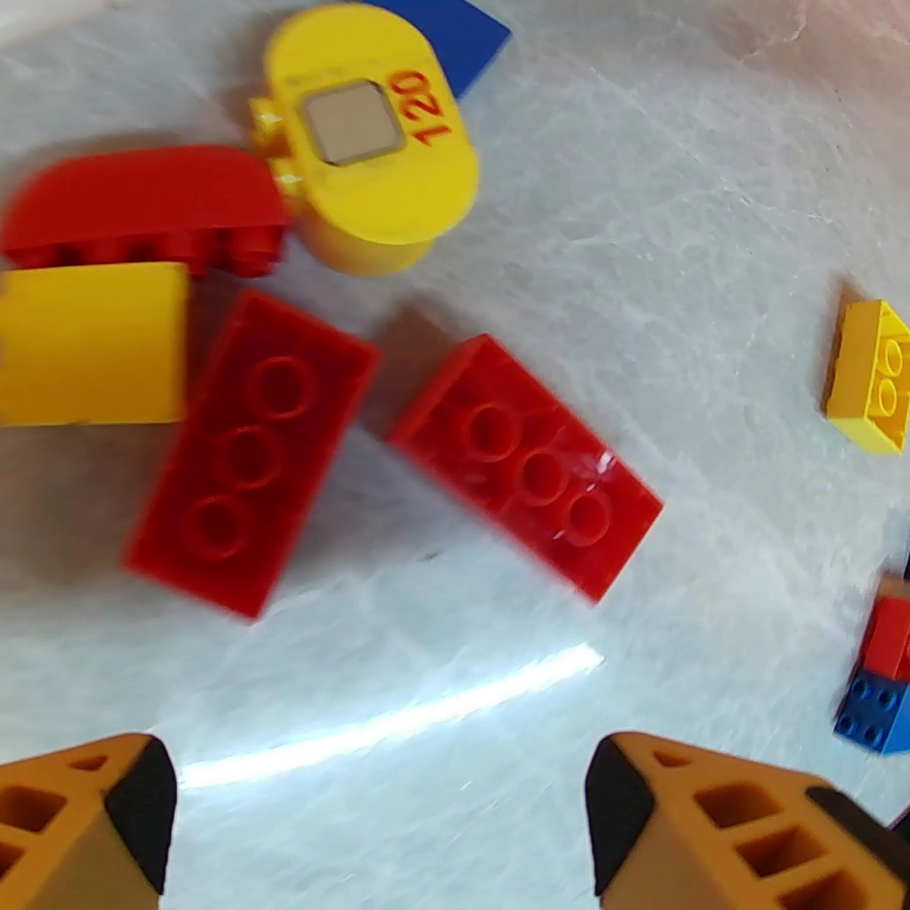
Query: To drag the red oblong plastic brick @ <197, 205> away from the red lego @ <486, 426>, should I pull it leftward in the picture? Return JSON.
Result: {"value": "yes"}
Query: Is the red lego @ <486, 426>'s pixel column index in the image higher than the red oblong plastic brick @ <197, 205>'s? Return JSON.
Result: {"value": "yes"}
